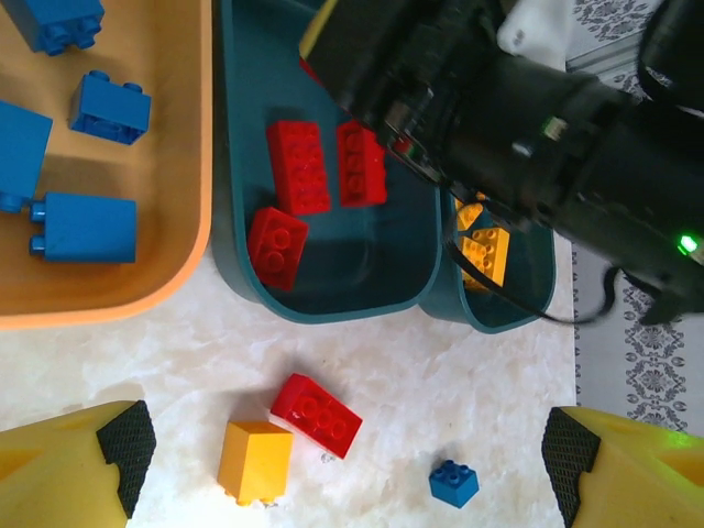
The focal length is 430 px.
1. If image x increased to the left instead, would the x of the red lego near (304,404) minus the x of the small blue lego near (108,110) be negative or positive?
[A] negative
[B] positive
[A]
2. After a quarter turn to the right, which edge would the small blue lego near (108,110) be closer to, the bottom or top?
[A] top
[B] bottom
[A]
